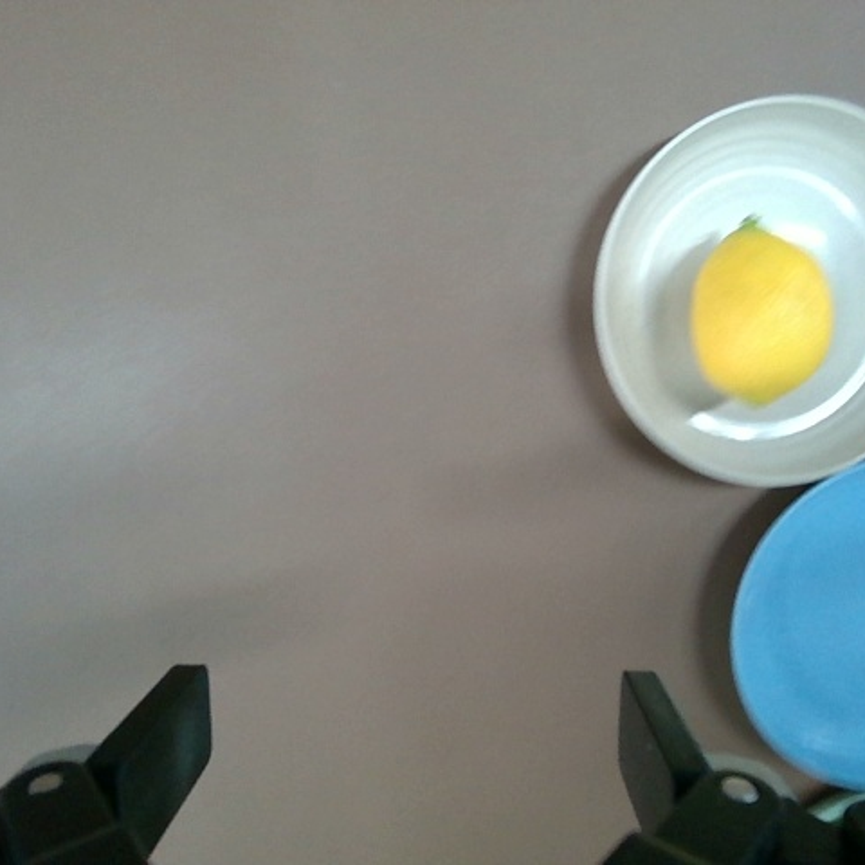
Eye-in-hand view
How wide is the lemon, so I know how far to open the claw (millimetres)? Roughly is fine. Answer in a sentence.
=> The width of the lemon is 71 mm.
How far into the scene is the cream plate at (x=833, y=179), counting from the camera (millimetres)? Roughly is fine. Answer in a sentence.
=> Relative to the camera, the cream plate at (x=833, y=179) sits at a depth of 366 mm.
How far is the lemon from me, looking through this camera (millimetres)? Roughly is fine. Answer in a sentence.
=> The lemon is at a depth of 319 mm.
